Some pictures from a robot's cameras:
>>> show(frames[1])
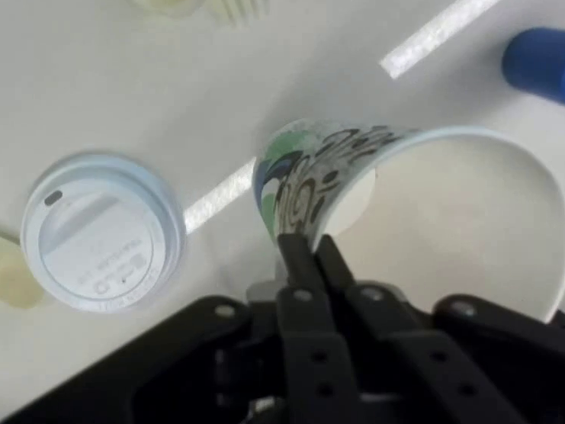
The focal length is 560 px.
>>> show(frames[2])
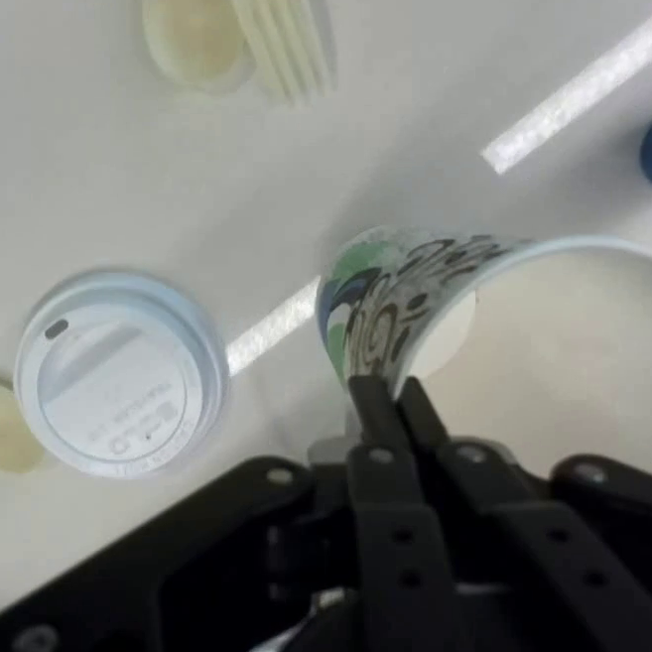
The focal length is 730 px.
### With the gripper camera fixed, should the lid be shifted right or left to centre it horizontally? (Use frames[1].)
right

